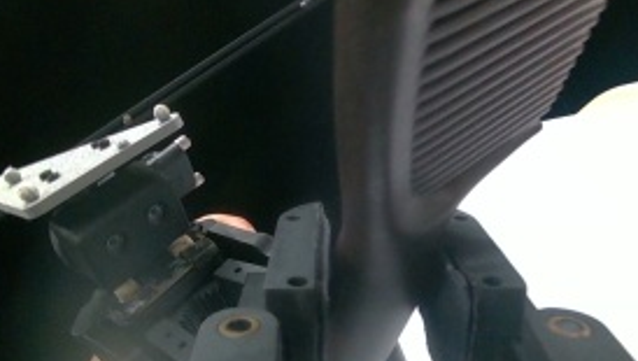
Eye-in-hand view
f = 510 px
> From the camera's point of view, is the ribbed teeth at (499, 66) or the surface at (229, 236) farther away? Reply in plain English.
That would be the surface at (229, 236).
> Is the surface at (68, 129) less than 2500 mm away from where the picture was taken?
Yes
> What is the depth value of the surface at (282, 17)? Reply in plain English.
1290 mm, roughly.
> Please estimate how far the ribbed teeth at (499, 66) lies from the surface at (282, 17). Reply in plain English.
Around 1288 mm, point to point.
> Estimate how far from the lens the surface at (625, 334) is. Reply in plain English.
I'd estimate 234 mm.
